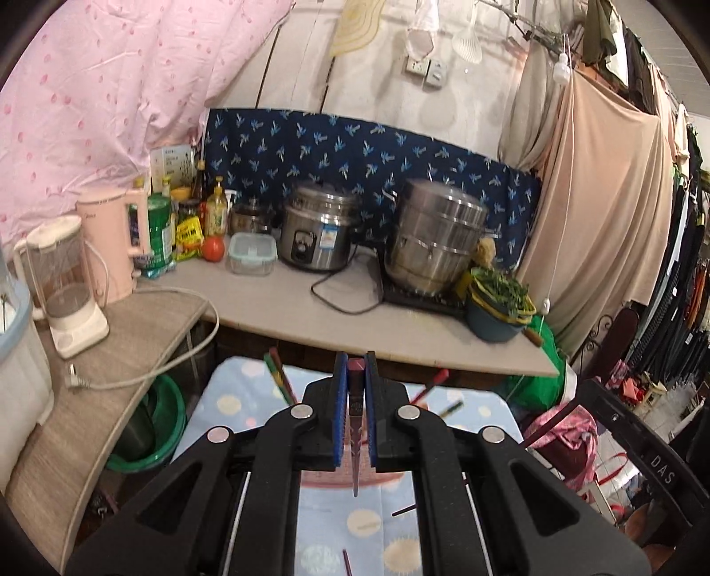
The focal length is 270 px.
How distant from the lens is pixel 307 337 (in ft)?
1.979

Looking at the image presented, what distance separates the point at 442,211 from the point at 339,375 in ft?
2.216

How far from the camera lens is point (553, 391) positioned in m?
0.826

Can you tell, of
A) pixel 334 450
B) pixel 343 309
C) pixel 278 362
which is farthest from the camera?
pixel 343 309

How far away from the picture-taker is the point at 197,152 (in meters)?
0.934

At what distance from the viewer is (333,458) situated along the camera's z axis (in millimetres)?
63

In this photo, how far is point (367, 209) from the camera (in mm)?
1078

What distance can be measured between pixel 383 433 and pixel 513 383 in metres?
1.069

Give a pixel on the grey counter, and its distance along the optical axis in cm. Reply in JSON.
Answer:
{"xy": [296, 314], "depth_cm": 66.8}

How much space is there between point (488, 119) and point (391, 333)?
1059 mm

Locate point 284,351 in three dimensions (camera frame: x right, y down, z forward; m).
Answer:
(-0.211, 0.190, 0.773)

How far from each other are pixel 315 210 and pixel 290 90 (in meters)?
0.639

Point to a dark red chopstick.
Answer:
[356, 443]

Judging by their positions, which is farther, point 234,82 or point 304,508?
point 234,82

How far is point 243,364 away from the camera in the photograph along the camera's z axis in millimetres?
533

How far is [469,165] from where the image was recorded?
0.961 m

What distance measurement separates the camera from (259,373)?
0.523m

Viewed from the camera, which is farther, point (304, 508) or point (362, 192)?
point (362, 192)

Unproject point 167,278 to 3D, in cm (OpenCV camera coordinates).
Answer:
(-53.2, -2.7, 64.0)
